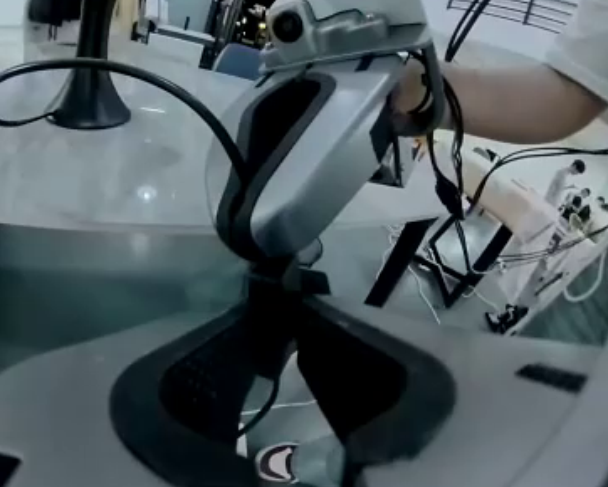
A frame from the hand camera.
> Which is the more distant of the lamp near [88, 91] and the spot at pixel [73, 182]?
That's the lamp near [88, 91].
